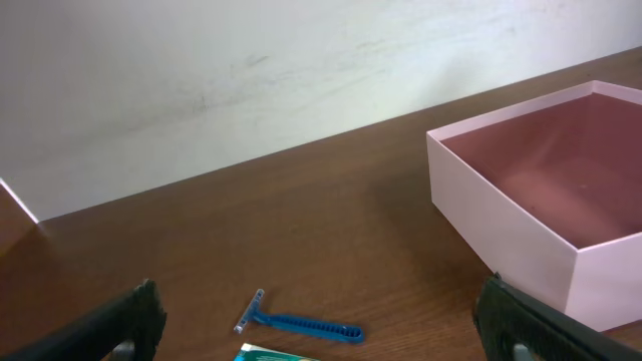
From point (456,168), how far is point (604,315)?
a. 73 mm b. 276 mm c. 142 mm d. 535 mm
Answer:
c. 142 mm
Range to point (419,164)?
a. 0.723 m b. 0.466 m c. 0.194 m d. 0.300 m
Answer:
b. 0.466 m
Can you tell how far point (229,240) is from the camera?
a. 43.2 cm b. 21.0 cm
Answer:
a. 43.2 cm
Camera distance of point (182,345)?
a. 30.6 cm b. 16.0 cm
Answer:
a. 30.6 cm
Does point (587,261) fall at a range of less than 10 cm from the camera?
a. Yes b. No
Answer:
b. No
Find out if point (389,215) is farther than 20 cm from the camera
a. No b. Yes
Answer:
b. Yes
